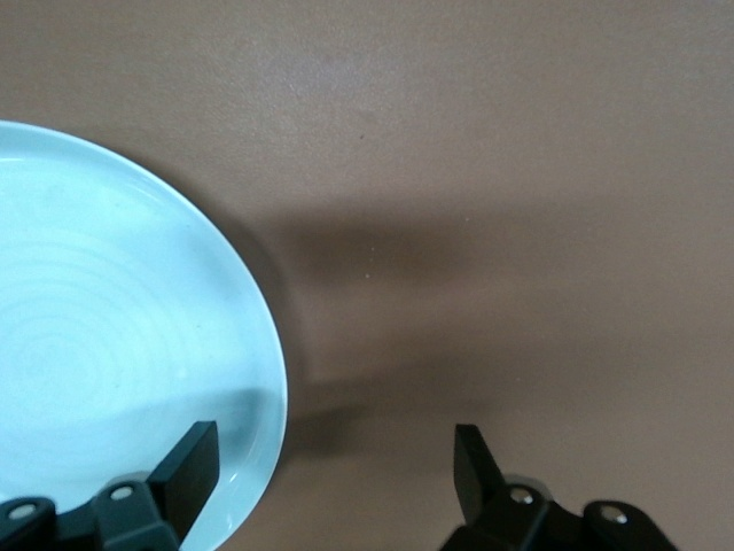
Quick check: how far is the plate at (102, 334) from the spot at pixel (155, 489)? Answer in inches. 3.2 in
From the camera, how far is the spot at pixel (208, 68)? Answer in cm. 15.3 cm
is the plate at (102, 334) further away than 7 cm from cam Yes
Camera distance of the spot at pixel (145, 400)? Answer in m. 0.177 m
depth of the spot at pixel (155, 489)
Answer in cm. 11.4 cm
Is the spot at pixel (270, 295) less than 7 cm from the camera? No
